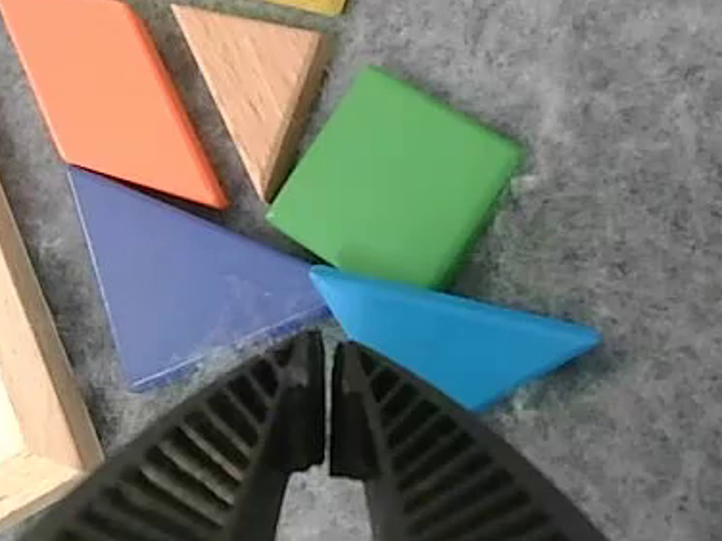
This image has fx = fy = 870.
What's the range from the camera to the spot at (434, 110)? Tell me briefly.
The camera is 154 millimeters from the spot at (434, 110).
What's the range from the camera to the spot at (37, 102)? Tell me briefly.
The camera is 182 millimeters from the spot at (37, 102).
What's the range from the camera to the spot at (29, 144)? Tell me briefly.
The camera is 182 millimeters from the spot at (29, 144).
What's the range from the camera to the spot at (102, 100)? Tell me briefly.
The camera is 174 millimeters from the spot at (102, 100).
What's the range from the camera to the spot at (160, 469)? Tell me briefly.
The camera is 99 millimeters from the spot at (160, 469).
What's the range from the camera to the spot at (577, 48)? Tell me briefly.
The camera is 151 millimeters from the spot at (577, 48).
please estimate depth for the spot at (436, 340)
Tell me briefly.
Close to 142 millimeters.
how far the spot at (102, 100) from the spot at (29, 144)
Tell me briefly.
That's roughly 20 millimeters.
